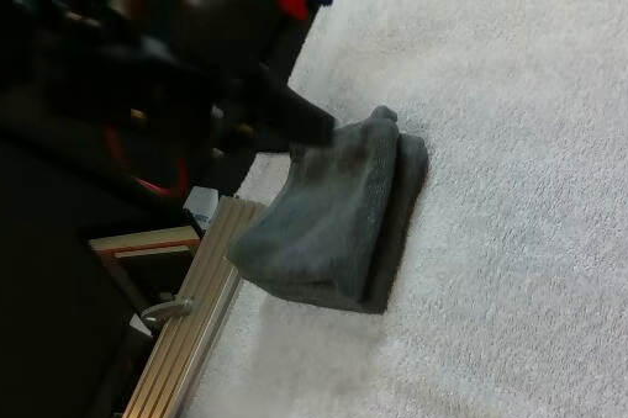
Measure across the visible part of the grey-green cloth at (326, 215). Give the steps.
Real span ≈ 15.1 cm
Endpoints: (301, 301), (353, 124)
Span in pixels = √((353 - 301)² + (301 - 124)²) = 184 px
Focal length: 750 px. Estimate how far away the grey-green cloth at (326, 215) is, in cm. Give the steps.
Distance from the camera = focal length · real span / span in pixels = 750 · 15.1 / 184 = 61.5 cm
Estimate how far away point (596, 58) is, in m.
0.53
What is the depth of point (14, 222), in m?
1.17
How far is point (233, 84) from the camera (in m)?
0.48
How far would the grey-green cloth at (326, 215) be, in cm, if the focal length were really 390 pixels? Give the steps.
Distance from the camera = focal length · real span / span in pixels = 390 · 15.1 / 184 = 32.0 cm
